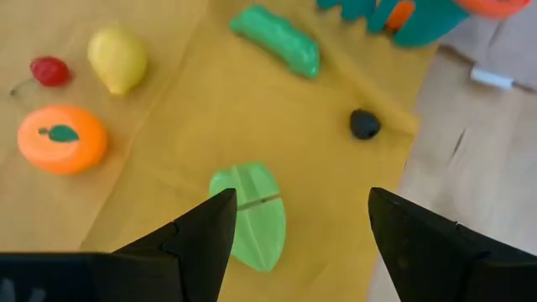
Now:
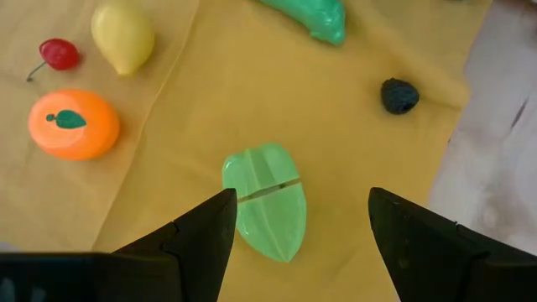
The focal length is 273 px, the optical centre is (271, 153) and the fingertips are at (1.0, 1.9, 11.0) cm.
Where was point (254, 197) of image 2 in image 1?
[240, 209]
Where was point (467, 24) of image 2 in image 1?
[417, 69]
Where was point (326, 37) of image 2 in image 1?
[303, 71]
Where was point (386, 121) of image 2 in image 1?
[354, 145]
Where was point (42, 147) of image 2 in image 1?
[31, 160]
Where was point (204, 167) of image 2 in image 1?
[190, 183]
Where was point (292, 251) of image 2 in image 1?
[273, 261]
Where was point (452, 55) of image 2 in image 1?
[406, 92]
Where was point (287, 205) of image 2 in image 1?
[269, 218]
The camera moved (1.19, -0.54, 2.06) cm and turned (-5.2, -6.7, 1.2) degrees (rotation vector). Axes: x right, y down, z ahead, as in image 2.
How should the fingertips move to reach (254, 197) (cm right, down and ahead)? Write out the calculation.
Same point in image 1: (240, 209)
Lens distortion: small
Corrected for the turn = (240, 209) rotated by (5.2, 6.7, -1.2) degrees = (273, 184)
Shift in x = 273 - 254 = 19 px
Pixels from centre = 273 - 271 = 2 px
Depth = (focal length × move right - pixels from centre × move ahead) / shift = (273 × 1.19 - 2 × 2.06) / 19 = (324.87 - 4.12) / 19 = 320.75 / 19 = 16.9 cm
Right of the camera = (x - centre x) × depth / focal length = (254 - 271) × 16.9 / 273 = -1.1 cm
Down from the camera = (y - centre y) × depth / focal length = (197 - 153) × 16.9 / 273 = 2.7 cm
Offset = (right, down, depth) - fingertips = (-1.1, 2.7, 16.9) - (1.0, 1.9, 11.0) = (-2.1, 0.8, 5.9) cm
Between the fingers? no
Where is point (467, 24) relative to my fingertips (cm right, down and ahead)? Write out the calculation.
Same point in image 1: (417, 69)
Lens distortion: small
Corrected for the turn = (417, 69) rotated by (5.2, 6.7, -1.2) degrees = (465, 30)
Shift in y = 30 - 24 = 6 px, too small to triangulate
Estimated depth ≈ 20.4 cm
Right of the camera ≈ 14.9 cm
Down from the camera ≈ -9.8 cm
Offset = (right, down, depth) - fingertips = (14.9, -9.8, 20.4) - (1.0, 1.9, 11.0) = (13.9, -11.7, 9.4) cm
Between the fingers? no
